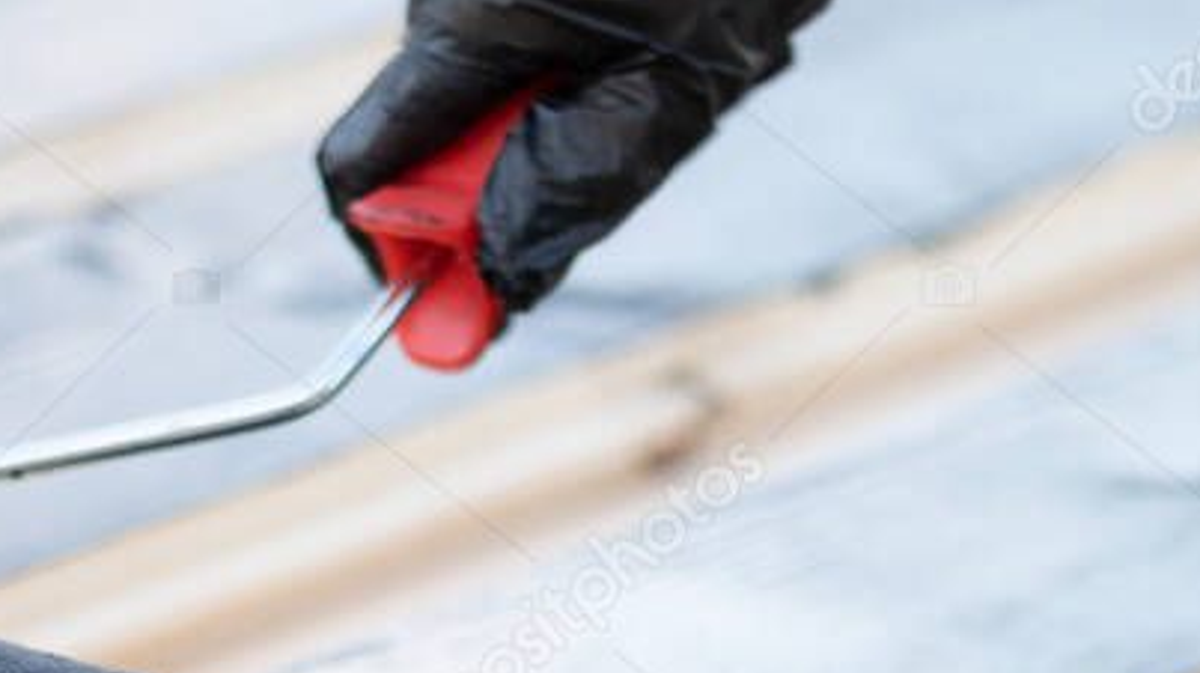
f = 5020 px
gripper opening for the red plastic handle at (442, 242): 0.028 m
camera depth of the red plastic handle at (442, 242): 1.114 m
